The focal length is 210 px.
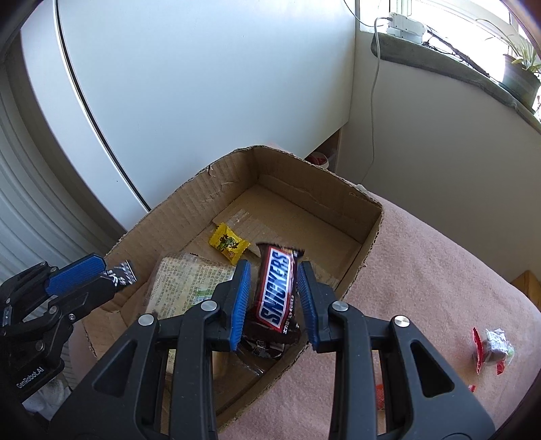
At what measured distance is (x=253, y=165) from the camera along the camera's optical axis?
0.245 metres

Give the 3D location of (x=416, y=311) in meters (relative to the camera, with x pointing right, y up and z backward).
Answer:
(0.142, -0.096, -0.150)

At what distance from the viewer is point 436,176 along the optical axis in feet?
1.535

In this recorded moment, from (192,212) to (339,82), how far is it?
0.492m

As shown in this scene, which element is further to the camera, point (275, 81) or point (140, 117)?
point (275, 81)

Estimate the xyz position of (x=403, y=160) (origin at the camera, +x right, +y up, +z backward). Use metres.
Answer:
(0.402, 0.158, -0.527)

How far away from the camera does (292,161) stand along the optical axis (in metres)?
0.207

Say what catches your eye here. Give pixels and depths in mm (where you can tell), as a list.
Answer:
- clear-wrapped cracker pack (189,284)
- white cabinet (203,102): 223 mm
- pink cloth (439,277): 165 mm
- yellow candy (229,242): 205 mm
- open cardboard box (368,234)
- dark packet (264,348): 140 mm

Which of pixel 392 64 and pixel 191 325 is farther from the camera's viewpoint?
pixel 392 64

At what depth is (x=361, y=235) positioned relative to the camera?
19.3 cm

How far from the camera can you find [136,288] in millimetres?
182

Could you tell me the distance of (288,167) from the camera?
8.47 inches

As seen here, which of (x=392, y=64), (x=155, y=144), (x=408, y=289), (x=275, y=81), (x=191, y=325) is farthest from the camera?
(x=392, y=64)

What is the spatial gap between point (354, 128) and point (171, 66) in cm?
58.6

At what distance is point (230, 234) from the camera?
212 mm

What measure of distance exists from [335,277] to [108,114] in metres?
0.272

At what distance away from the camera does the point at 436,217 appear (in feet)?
1.753

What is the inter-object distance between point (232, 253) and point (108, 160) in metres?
0.162
